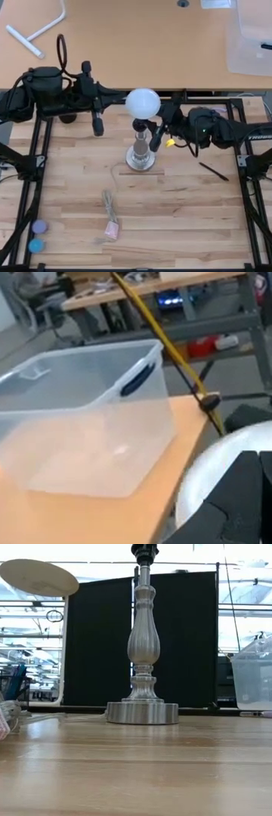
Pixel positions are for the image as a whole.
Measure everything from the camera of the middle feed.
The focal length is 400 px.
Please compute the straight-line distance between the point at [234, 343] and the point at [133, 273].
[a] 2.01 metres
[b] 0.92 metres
[b]
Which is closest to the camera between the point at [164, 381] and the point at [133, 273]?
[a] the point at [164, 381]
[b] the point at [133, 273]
[a]
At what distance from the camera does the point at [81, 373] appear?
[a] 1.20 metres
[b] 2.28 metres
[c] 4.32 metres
[a]
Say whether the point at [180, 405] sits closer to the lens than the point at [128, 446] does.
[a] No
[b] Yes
[a]
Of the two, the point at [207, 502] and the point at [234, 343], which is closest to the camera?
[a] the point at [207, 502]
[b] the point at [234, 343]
[a]
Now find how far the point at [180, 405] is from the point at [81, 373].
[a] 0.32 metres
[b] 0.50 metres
[a]
